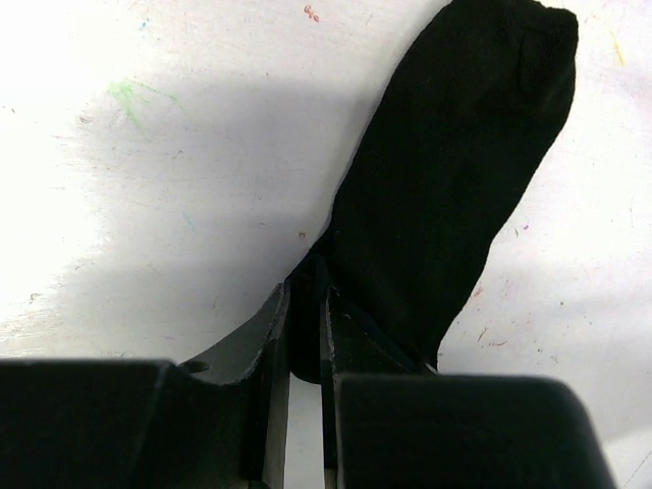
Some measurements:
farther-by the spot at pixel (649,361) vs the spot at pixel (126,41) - 0.197 m.
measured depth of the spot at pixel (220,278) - 0.144 m.
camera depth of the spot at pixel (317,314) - 0.151 m.
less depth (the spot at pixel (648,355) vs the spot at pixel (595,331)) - The spot at pixel (595,331).
